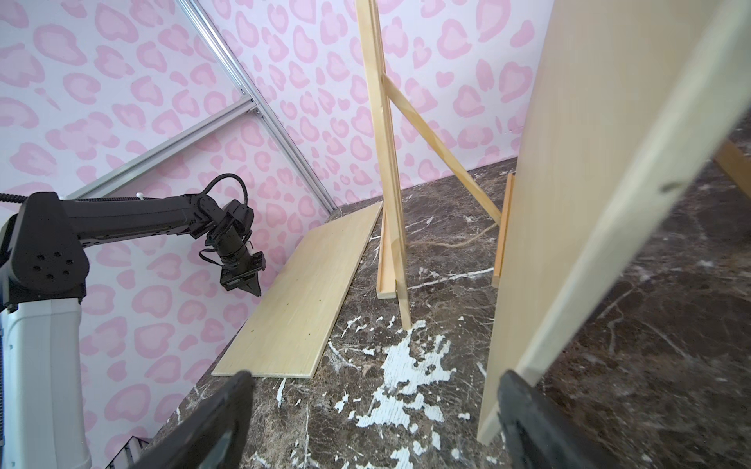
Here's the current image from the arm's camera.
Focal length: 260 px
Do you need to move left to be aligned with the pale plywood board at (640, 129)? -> no
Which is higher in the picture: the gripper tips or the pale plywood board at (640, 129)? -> the pale plywood board at (640, 129)
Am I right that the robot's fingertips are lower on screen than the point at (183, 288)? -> yes
